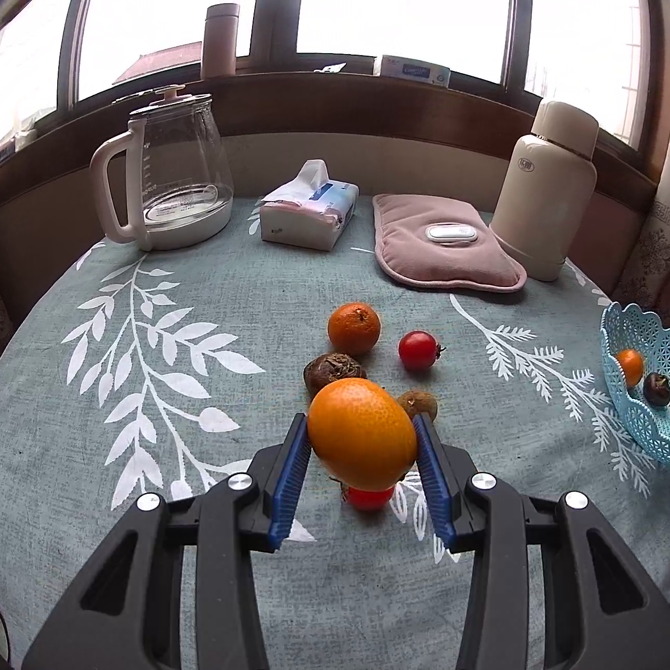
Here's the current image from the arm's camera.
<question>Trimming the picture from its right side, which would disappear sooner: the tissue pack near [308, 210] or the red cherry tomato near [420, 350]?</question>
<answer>the red cherry tomato</answer>
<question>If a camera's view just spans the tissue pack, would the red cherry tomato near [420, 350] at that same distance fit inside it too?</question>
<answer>yes</answer>
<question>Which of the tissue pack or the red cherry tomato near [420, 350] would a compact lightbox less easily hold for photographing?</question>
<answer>the tissue pack</answer>
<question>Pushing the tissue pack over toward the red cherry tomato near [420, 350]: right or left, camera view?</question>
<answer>right</answer>
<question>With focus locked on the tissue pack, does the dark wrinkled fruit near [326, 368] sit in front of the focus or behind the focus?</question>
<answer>in front of the focus</answer>
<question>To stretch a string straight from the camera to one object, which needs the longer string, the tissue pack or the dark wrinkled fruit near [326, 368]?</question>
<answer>the tissue pack</answer>
